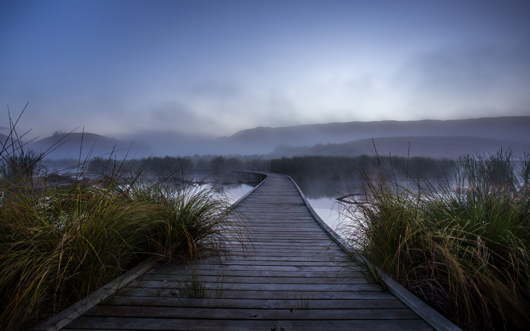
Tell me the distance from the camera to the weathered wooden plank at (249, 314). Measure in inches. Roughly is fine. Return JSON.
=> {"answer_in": 46}
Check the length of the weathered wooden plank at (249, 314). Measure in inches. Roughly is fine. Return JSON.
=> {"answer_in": 55}
